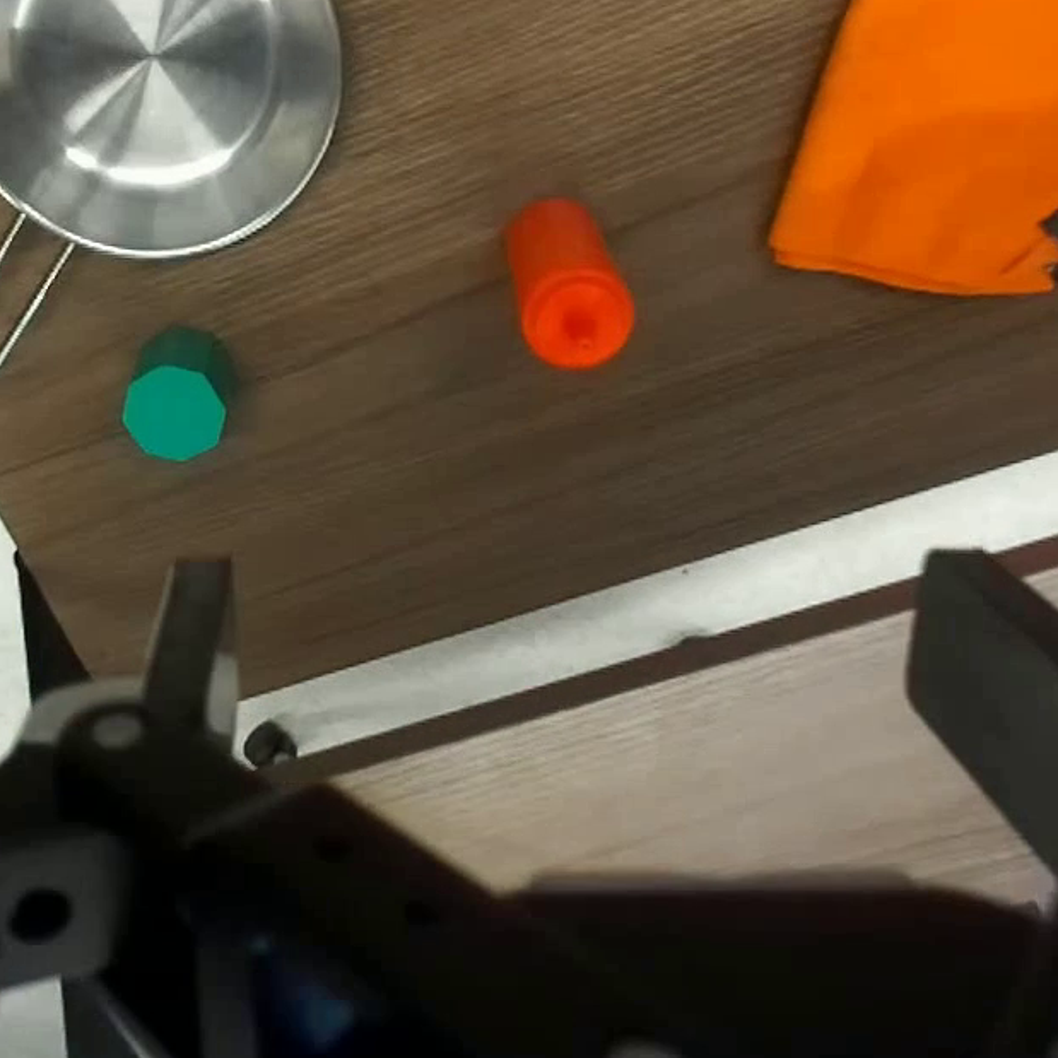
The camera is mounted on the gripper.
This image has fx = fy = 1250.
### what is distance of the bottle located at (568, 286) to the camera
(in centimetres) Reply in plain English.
Somewhere near 40.3cm.

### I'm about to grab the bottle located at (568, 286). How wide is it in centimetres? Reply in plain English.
I'd estimate 3.5cm.

